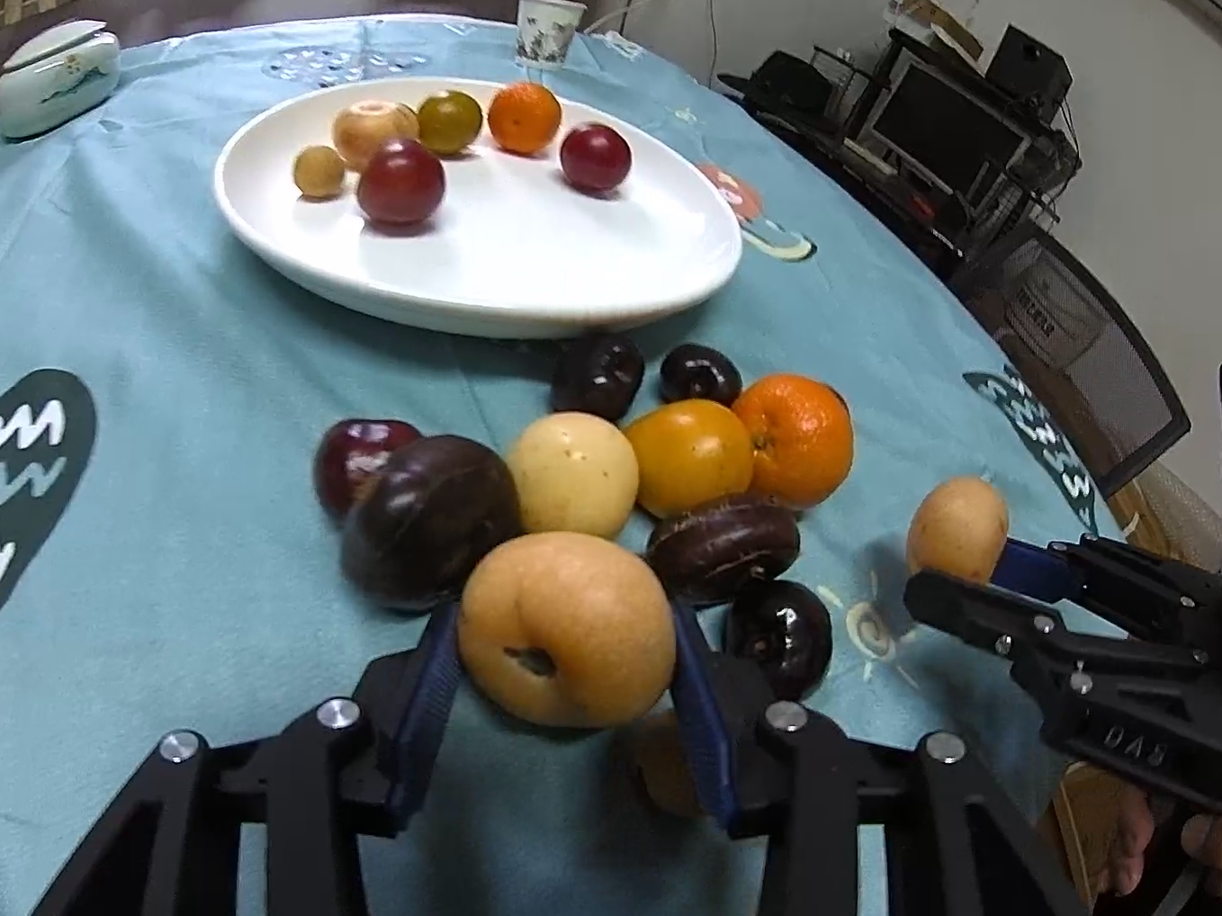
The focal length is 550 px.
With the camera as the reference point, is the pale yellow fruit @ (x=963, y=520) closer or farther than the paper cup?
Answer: Closer.
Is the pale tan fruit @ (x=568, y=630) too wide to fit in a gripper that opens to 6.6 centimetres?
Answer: Nope.
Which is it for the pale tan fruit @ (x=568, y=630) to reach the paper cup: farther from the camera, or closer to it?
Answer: Farther.
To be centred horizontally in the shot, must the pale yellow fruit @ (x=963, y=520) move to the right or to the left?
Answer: Left.
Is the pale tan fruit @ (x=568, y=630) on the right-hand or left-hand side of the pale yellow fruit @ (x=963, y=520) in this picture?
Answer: Left.
